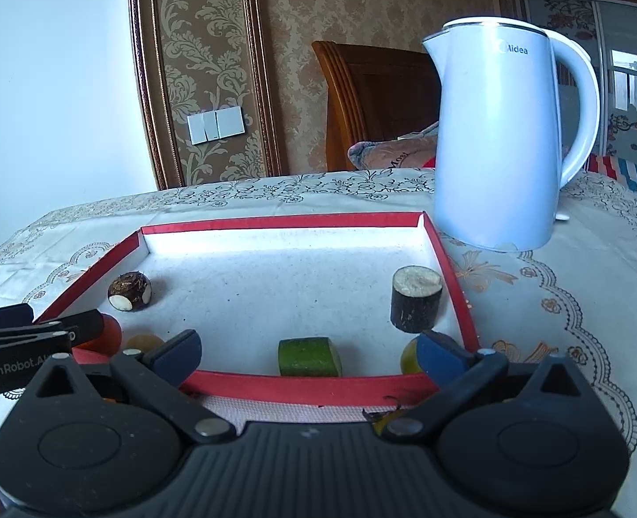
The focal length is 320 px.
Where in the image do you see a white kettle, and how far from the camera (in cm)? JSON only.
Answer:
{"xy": [504, 150], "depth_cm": 26.2}

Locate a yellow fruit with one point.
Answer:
(409, 356)

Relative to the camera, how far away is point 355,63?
1084 millimetres

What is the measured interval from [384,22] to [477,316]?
4.896 feet

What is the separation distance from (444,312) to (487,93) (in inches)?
8.08

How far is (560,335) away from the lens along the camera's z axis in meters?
0.183

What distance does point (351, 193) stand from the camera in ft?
1.564

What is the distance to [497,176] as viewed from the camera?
274 mm

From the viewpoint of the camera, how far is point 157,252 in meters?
0.350

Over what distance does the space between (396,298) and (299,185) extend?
37.2 cm

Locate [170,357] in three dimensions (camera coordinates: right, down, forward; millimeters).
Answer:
(-48, 33, 98)

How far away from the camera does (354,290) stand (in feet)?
0.845

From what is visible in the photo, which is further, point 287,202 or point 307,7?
point 307,7

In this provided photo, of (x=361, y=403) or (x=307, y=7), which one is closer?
(x=361, y=403)

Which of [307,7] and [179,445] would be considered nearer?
[179,445]

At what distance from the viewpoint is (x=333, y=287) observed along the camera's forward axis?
0.869ft

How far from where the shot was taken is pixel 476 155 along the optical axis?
0.280m

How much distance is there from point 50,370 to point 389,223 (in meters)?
0.287

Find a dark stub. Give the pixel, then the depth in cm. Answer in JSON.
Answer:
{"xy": [416, 300], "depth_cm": 19.5}

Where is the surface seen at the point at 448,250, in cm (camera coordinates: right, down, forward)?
(12.6, -0.7, 30.2)
